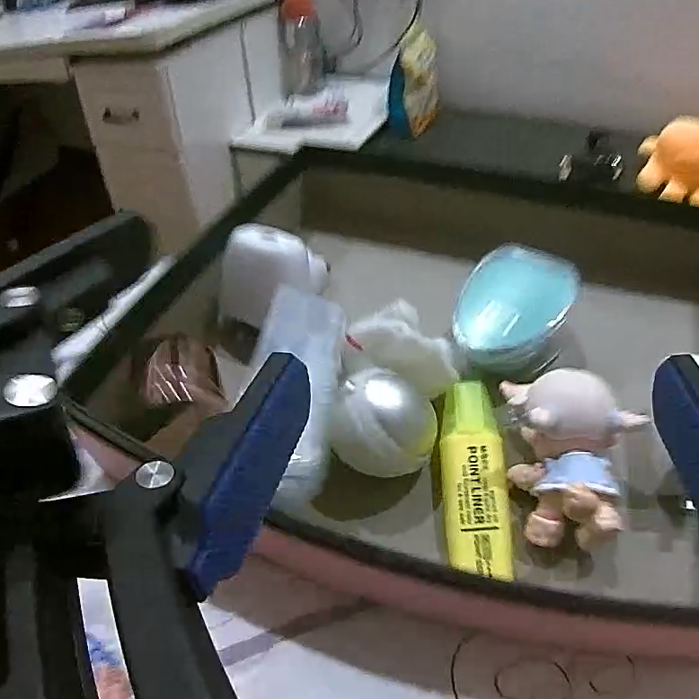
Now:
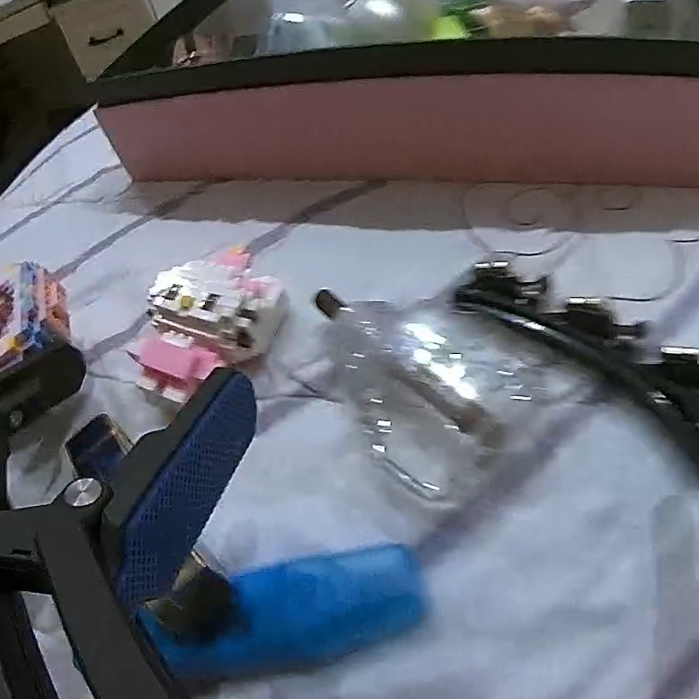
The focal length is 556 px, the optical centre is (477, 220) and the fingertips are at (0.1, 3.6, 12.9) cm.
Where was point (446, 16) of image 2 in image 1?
[469, 381]
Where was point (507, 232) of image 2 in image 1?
out of view
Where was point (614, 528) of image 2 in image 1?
out of view
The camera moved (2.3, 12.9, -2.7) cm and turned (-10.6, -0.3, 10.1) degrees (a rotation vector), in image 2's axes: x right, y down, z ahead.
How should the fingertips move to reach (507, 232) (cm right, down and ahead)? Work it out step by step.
In image 1: out of view, so can't triangulate
Depth by eye ≈ 18.7 cm
Right of the camera = (x − centre x) × depth ÷ focal length = (507 − 477) × 18.7 ÷ 556 = 1.0 cm
Down from the camera = (y − centre y) × depth ÷ focal length = (232 − 220) × 18.7 ÷ 556 = 0.4 cm
Offset = (right, down, depth) − fingertips = (1.0, 0.4, 18.7) − (0.1, 3.6, 12.9) = (0.9, -3.2, 5.8) cm
Is that point where the fingertips would close? no
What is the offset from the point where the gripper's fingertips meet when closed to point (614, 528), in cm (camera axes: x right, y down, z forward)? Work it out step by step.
In image 1: out of view, so can't triangulate
Depth by eye ≈ 11.3 cm
Right of the camera ≈ 3.2 cm
Down from the camera ≈ 7.2 cm
Offset = (right, down, depth) − fingertips = (3.2, 7.2, 11.3) − (0.1, 3.6, 12.9) = (3.1, 3.6, -1.6) cm
Is that point where the fingertips would close? no
